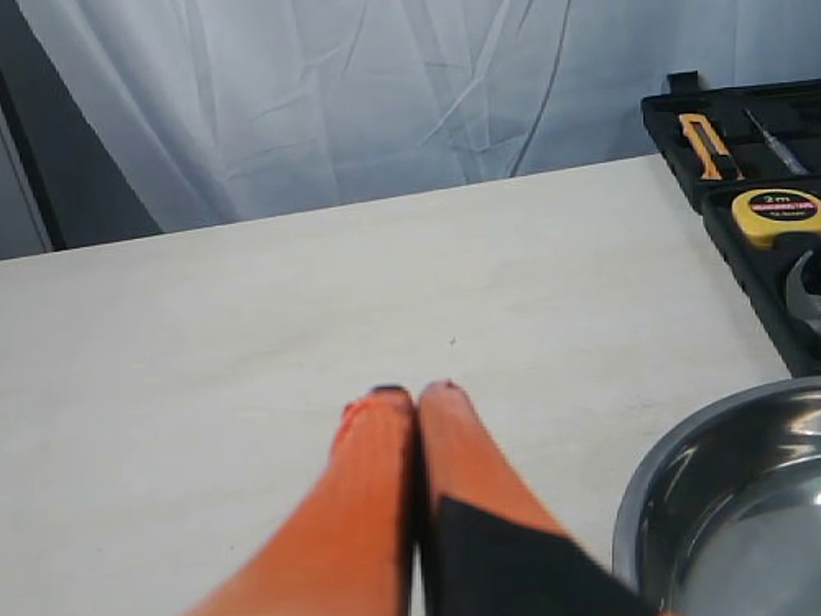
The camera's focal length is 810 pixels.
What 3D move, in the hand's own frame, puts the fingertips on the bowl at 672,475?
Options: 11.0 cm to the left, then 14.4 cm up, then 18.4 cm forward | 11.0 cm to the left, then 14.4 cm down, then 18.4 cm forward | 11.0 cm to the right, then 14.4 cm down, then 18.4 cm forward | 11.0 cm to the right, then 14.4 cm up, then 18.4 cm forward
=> 11.0 cm to the right, then 14.4 cm down, then 18.4 cm forward
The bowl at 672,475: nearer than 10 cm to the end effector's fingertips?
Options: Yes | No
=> No
